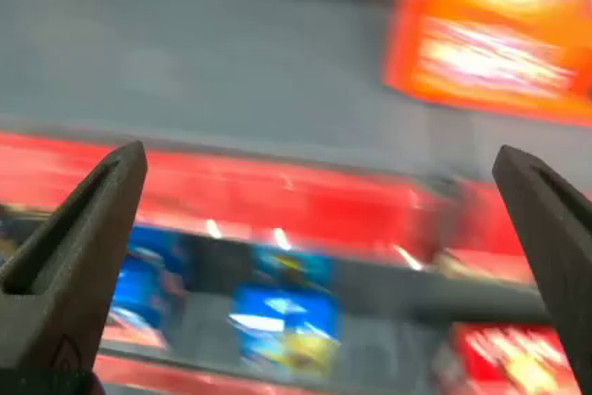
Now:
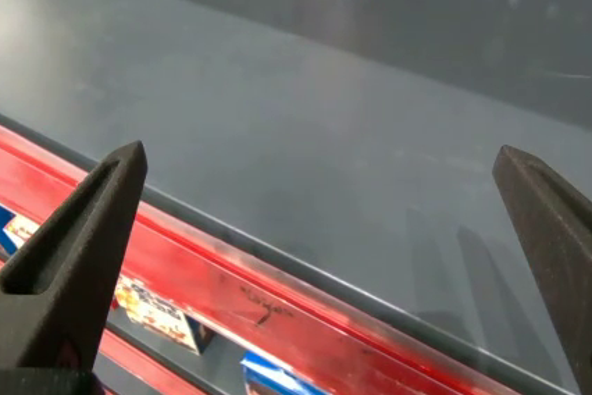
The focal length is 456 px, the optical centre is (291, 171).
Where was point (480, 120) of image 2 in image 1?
[225, 19]
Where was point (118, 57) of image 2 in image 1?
out of view
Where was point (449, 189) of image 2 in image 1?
[195, 63]
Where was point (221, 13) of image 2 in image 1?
out of view
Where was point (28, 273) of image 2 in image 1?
on the gripper
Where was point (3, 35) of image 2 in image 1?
out of view
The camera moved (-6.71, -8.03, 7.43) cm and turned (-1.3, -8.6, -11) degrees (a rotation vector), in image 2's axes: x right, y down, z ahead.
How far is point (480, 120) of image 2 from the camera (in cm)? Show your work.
Match in image 1: (225, 19)
Lens distortion: small
Corrected for the turn = (225, 19) rotated by (1.3, 8.6, 11) degrees = (324, 5)
Parallax in x = 324 - 480 = -156 px
Pixels from centre = 324 - 291 = 33 px
Depth = (focal length · move right - pixels from centre · move ahead) / parallax = (456 · (-6.71) - 33 · 7.43) / (-156) = (-3059.76 - 245.19) / (-156) = -3304.95 / (-156) = 21.2 cm
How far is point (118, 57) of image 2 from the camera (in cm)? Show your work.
Match in image 1: out of view, so can't triangulate
Depth ≈ 24.1 cm
